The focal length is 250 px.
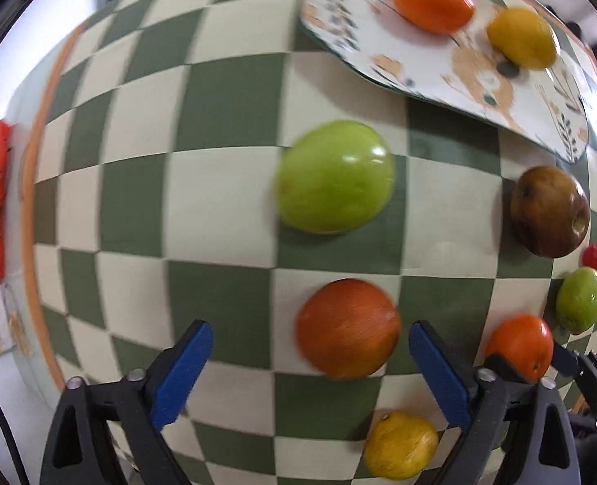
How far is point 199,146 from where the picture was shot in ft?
0.52

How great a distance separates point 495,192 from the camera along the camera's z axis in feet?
0.47

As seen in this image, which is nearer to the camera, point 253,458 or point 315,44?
point 315,44

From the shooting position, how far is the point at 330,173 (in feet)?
0.37

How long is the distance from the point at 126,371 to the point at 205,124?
0.23m

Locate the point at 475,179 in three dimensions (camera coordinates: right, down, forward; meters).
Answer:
(0.126, -0.047, 0.144)

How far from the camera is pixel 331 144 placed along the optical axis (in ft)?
0.37

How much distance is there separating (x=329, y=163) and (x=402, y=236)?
0.241 ft

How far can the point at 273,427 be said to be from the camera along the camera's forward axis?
17.1 cm

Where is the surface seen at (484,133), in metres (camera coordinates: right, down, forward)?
(0.141, -0.086, 0.140)

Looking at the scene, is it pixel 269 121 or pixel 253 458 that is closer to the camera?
pixel 269 121

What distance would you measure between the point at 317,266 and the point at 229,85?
145 millimetres

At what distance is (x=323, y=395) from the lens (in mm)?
165

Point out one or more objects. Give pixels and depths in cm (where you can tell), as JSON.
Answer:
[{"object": "reddish orange", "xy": [349, 328], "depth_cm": 12.3}, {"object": "yellow lemon-like fruit", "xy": [521, 37]}]

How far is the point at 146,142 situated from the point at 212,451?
29.5 cm

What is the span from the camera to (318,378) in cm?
16.4

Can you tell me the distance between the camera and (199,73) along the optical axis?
155mm
